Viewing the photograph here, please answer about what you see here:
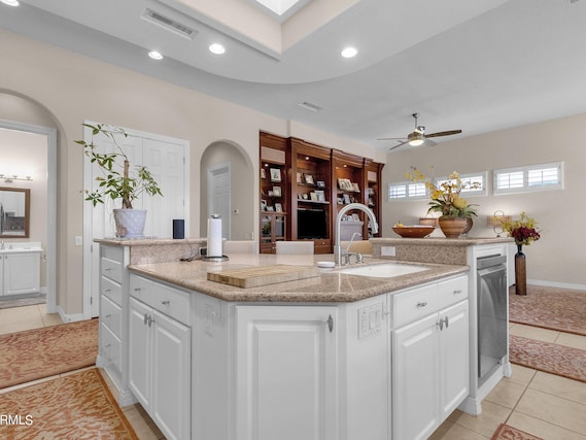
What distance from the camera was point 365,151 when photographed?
768cm

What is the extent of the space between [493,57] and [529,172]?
3.58 m

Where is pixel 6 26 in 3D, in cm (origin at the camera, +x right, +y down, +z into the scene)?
(-289, -196, 301)

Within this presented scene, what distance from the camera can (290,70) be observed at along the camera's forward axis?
11.4ft

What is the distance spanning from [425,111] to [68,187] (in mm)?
5474

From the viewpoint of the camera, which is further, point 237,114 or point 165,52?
point 237,114

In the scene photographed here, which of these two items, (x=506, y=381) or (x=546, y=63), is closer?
(x=506, y=381)

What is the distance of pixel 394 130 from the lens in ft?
21.1

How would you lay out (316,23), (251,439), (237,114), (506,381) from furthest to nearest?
(237,114) → (316,23) → (506,381) → (251,439)

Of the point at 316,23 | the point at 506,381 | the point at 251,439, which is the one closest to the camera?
the point at 251,439

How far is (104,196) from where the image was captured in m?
3.61

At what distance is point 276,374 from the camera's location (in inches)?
43.9

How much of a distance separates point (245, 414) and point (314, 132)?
585 centimetres

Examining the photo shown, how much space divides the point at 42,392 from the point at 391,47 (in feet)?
13.4

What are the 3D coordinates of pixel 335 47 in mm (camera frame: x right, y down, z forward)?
(418, -1711, 3021)

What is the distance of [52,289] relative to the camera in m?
3.81

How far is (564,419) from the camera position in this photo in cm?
187

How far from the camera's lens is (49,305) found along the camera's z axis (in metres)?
3.83

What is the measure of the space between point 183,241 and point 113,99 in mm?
2672

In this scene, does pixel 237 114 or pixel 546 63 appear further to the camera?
pixel 237 114

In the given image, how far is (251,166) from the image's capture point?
17.3ft

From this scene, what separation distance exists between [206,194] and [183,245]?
170 inches

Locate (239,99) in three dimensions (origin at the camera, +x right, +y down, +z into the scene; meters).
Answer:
(-0.86, -1.93, 4.85)
